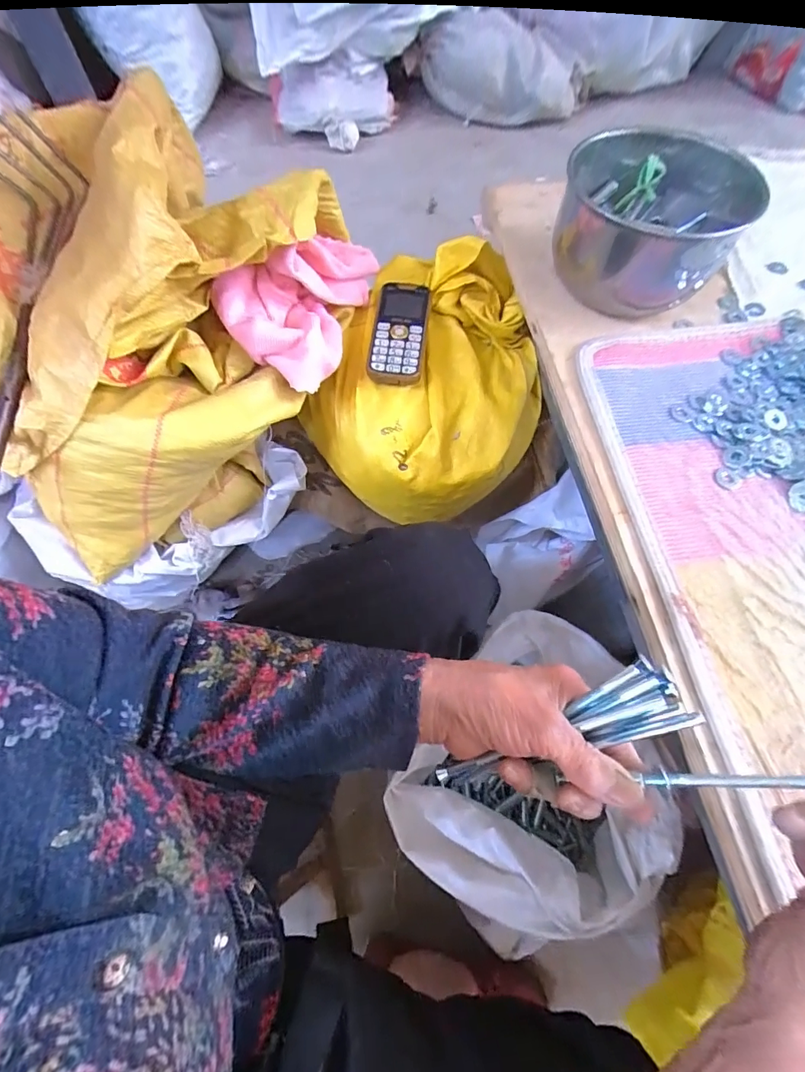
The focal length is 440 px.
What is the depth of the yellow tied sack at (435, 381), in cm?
51.4
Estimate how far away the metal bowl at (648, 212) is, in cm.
42.9
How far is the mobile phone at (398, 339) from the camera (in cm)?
47.4
